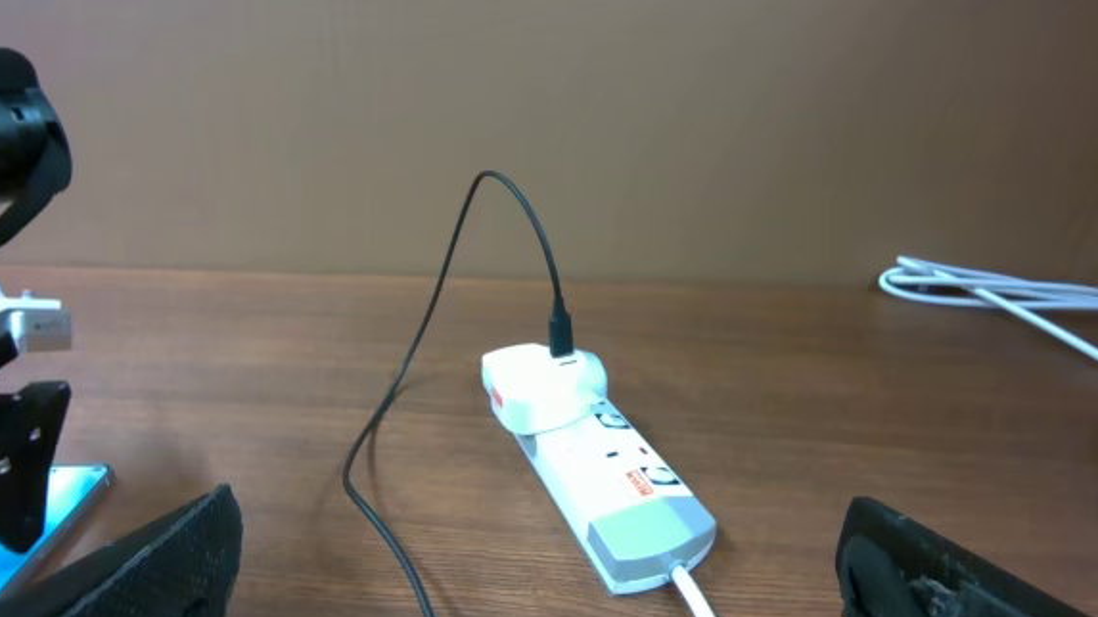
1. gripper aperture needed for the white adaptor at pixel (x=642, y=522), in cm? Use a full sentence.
From the image, the width of the white adaptor at pixel (x=642, y=522) is estimated at 6.4 centimeters.
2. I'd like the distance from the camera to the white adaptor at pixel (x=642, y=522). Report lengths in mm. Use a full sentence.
Seen from the camera, the white adaptor at pixel (x=642, y=522) lies at a depth of 312 millimeters.
